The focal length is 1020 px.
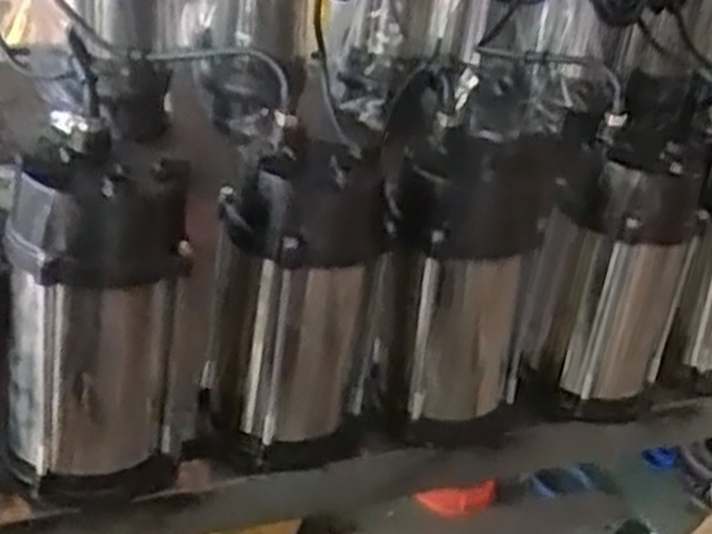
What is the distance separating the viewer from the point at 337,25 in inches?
65.27

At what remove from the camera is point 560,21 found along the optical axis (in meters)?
1.515

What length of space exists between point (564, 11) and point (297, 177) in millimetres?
907

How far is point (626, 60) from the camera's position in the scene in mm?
1588

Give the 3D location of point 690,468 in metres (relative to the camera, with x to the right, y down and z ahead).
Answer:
(0.711, 0.429, 2.133)

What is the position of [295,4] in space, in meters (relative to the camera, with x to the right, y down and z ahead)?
(-0.090, -0.388, 1.512)

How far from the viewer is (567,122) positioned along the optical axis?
5.597ft

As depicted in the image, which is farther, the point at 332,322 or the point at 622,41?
the point at 622,41

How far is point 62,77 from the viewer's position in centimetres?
149.1

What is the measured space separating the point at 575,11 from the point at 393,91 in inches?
12.01

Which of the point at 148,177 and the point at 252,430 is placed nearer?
the point at 148,177

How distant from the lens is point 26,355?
759mm

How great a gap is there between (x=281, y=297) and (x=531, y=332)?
0.302m

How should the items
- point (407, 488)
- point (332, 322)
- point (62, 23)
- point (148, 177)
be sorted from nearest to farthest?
point (148, 177) < point (332, 322) < point (407, 488) < point (62, 23)

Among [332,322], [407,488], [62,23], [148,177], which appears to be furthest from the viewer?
[62,23]

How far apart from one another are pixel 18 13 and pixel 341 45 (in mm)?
514

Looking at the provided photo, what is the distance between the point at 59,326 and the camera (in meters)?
0.727

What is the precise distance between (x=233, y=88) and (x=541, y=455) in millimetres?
817

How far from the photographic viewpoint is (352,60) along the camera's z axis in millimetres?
1670

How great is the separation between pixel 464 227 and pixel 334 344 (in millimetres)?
144

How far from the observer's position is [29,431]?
30.73 inches

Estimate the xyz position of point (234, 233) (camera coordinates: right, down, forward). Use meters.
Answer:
(-0.095, -0.026, 0.806)

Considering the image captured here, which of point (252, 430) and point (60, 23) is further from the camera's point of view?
point (60, 23)
